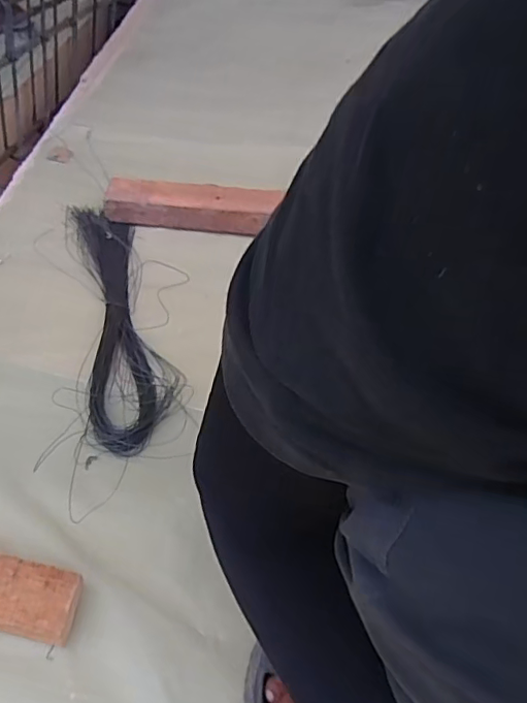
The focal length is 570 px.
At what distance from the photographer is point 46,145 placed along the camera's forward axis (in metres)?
0.915

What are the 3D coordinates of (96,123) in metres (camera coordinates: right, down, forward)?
(-0.295, -0.387, 0.963)

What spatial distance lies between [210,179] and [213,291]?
272mm

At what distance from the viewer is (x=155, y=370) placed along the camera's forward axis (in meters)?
0.654

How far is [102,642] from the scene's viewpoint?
466 millimetres

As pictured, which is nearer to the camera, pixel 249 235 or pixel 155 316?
pixel 155 316

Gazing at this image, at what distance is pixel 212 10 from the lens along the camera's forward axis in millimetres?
1318

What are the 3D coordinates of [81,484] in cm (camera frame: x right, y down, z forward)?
(-18.9, 13.7, 55.2)

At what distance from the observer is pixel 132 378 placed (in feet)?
2.084

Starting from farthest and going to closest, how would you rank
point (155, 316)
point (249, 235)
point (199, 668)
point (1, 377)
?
point (249, 235) → point (155, 316) → point (1, 377) → point (199, 668)

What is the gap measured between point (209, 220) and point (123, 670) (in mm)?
588

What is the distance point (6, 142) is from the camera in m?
1.023

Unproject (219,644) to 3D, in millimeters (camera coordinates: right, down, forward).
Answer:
(-44, 259, 493)

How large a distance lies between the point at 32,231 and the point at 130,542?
49.6 centimetres

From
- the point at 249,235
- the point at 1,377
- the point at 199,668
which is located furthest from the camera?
the point at 249,235

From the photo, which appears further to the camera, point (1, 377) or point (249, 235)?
point (249, 235)

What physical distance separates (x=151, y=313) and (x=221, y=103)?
53.3 centimetres

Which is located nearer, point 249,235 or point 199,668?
point 199,668

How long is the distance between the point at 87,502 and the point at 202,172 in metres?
0.612

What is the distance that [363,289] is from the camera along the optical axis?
0.143 metres

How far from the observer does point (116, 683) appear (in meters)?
0.452

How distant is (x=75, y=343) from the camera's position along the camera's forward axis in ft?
2.197

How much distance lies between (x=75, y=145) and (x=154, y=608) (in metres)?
0.750
